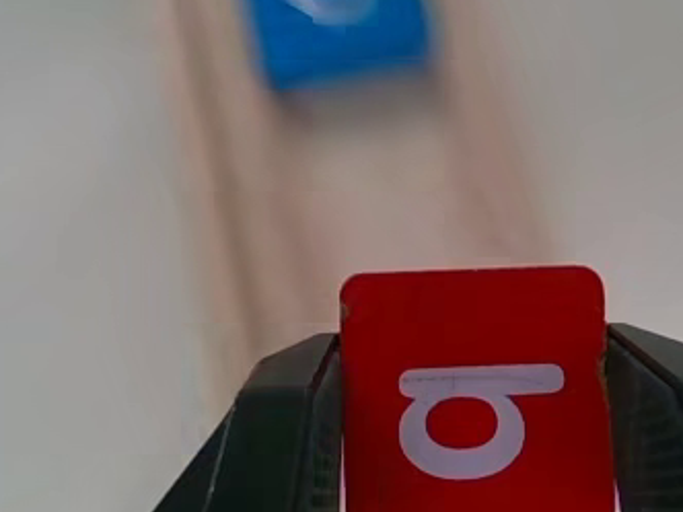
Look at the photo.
[INFO] far object pixel x=188, y=305 vs pixel x=297, y=494: Pixel x=188, y=305
[INFO] closer one (pixel x=190, y=107, pixel x=527, y=371): Pixel x=527, y=371
[INFO] closest to lens, pixel x=340, y=338 or pixel x=373, y=181: Pixel x=340, y=338
[INFO] range to pixel x=548, y=469: 9.4 centimetres
[INFO] pixel x=188, y=305 → pixel x=548, y=469 length: 8.4 centimetres
[INFO] distance from pixel x=340, y=338 to pixel x=373, y=181: 6.2 centimetres
